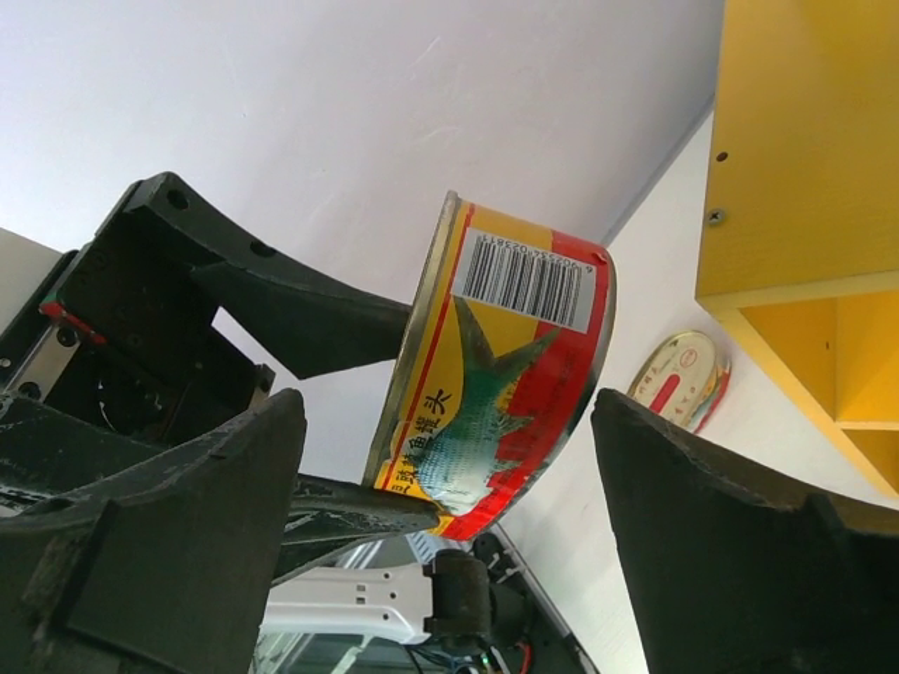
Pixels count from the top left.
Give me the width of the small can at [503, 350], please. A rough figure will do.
The span of the small can at [503, 350] from edge to edge is 4 cm.
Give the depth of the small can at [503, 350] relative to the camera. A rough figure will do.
The distance from the camera to the small can at [503, 350] is 12 cm.
